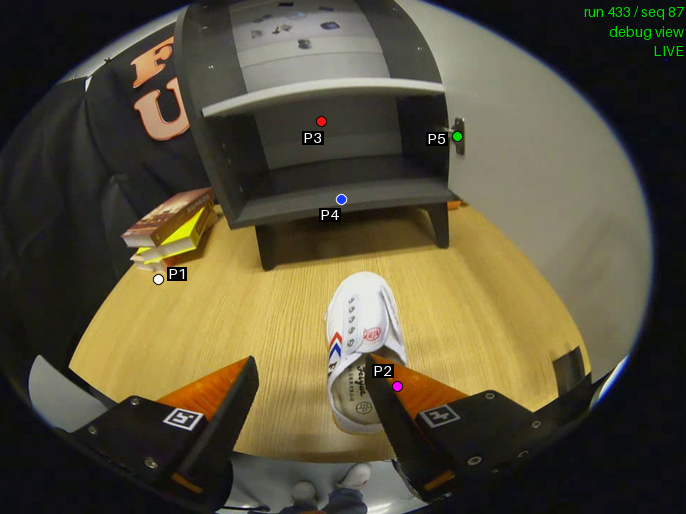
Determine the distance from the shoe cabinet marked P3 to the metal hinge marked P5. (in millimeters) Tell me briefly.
Best guess: 397 mm.
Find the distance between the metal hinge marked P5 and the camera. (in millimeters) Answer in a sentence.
It's 246 mm away.
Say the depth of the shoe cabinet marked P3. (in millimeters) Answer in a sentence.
The shoe cabinet marked P3 sits about 510 mm away.
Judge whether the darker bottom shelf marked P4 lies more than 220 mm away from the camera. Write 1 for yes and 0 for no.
1
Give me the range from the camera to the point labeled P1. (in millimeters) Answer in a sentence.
The point labeled P1 sits about 408 mm away.
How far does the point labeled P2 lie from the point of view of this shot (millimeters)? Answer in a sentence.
The camera is 102 mm from the point labeled P2.
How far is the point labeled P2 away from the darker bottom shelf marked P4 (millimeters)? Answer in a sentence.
They're about 300 mm apart.
